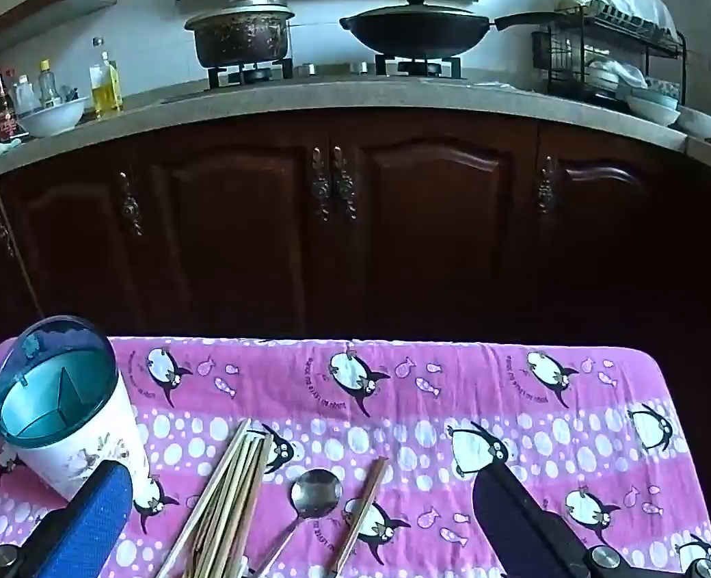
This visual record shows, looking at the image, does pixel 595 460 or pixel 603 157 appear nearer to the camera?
pixel 595 460

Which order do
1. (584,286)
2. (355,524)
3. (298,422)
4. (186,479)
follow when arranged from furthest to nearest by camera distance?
(584,286) → (298,422) → (186,479) → (355,524)

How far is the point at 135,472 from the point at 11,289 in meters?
0.93

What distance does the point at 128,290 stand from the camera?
880 mm

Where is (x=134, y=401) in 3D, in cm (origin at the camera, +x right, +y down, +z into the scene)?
(-22.5, 11.1, 37.7)

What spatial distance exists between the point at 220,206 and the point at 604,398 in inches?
28.42

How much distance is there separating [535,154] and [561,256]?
23.0 centimetres

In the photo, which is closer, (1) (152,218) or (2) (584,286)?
(1) (152,218)

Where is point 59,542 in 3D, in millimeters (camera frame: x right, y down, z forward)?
(-60, 51, 59)

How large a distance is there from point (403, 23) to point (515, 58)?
55.0 cm

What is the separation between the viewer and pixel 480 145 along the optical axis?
0.73 m

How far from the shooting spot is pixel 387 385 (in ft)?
1.23

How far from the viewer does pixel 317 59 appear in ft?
3.70

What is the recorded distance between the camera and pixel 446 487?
31.5 centimetres

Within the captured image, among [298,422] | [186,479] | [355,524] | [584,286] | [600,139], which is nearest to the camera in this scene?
[355,524]

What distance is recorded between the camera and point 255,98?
2.208ft

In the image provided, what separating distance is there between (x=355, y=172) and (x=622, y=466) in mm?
636

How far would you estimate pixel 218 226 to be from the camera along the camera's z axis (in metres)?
0.81

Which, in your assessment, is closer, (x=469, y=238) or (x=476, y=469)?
(x=476, y=469)

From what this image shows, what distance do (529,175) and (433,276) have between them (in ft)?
0.96

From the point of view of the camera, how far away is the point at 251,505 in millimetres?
293

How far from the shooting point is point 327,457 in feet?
1.12

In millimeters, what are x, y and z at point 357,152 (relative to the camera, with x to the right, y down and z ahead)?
(8, -249, 745)
